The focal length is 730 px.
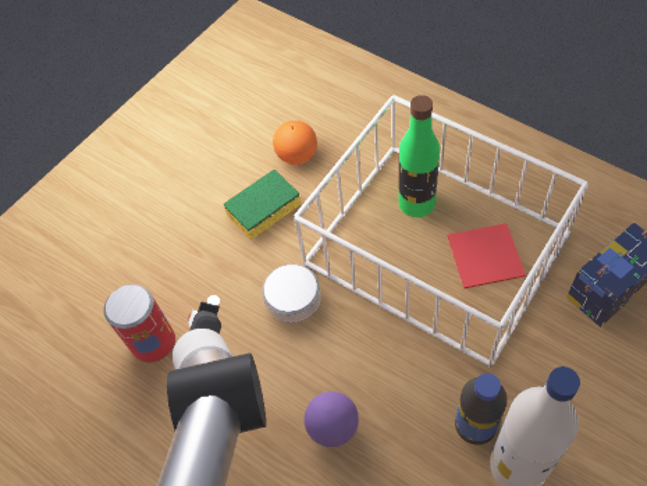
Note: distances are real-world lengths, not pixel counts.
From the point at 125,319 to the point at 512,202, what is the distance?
0.612 m

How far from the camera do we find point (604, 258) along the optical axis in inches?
39.62

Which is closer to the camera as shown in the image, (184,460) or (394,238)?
(184,460)

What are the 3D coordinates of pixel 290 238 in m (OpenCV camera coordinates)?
(-0.052, -0.006, 1.165)

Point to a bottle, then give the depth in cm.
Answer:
(480, 408), 87.2 cm

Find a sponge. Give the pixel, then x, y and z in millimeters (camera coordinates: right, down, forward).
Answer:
(262, 204), at (-96, -61, 1166)

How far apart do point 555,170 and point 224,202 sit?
1.675ft

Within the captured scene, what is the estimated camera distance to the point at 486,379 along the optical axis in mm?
861

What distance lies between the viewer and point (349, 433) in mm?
941

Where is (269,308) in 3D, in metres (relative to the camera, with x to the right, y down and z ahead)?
(-0.079, 0.096, 1.072)

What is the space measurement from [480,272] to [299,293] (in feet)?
0.905

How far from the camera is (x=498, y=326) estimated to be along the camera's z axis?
0.913 m

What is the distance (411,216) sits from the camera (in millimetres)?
1168

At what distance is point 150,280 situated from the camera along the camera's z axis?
1.145 metres

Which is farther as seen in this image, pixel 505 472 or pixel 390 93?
pixel 390 93

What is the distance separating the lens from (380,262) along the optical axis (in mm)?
976

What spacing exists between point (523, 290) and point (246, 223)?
0.444 metres

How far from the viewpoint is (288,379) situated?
3.409 ft

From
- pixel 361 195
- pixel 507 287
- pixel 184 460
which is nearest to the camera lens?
pixel 184 460
